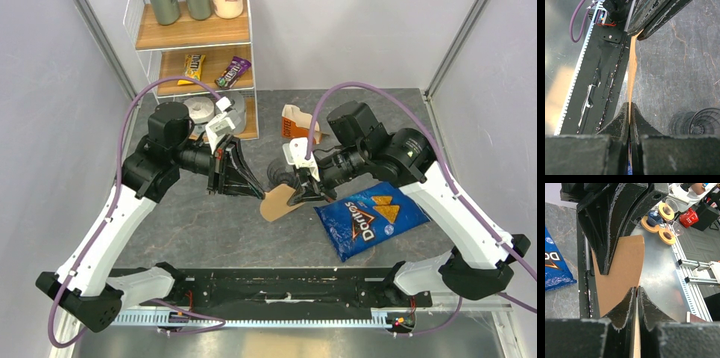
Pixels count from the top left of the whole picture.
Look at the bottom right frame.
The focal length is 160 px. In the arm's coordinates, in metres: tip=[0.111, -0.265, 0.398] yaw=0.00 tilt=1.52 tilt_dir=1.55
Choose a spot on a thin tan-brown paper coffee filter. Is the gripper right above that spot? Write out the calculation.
Thin tan-brown paper coffee filter: at (623, 269)
Going straight down, the gripper lands at: (574, 353)
Gap right in the image ~ -0.009 m (as if seen from straight overhead; perspective puts the point's pixel right of the landing spot)
Gap up in the image ~ 0.029 m
Image right, in the arm's axes = (cos(yaw), sin(yaw)) = (cos(0.00), sin(0.00)) = (1.000, 0.000)
Image up, in the arm's axes = (-sin(yaw), cos(yaw)) = (0.000, 1.000)
Move = gap right * image right + gap up * image up = -0.009 * (1.000, 0.000) + 0.029 * (0.000, 1.000) = (-0.009, 0.029) m
Target = tip + move = (0.111, -0.265) + (-0.009, 0.029) = (0.102, -0.236) m
Distance to move = sqrt((-0.009)**2 + 0.029**2) = 0.030 m
Lined up (within 0.02 m)? 0.030 >= 0.02, so no
